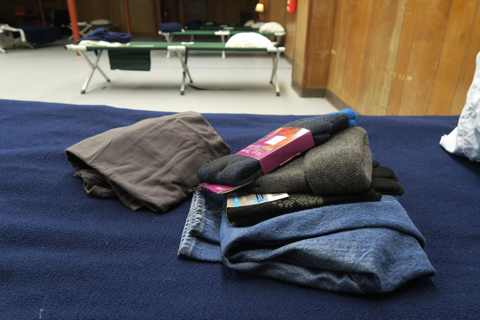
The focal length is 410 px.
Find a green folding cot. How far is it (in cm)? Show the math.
Location: (174, 49)
Endpoints: (65, 47), (278, 58)
Apparent size = √((278 - 65)² + (58 - 47)²) = 213 px
Physical size ≈ 178.0 cm
Distance = focal length · physical size / apparent size = 410 · 178.0 / 213 = 342.6 cm
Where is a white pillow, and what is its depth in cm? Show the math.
Location: (248, 41)
Endpoints: (227, 41), (271, 41)
Apparent size = 271 - 227 = 44 px
Physical size ≈ 37.5 cm
Distance = focal length · physical size / apparent size = 410 · 37.5 / 44 = 349.4 cm
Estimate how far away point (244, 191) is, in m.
1.15
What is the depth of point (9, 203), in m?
1.20
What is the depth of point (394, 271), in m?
0.98
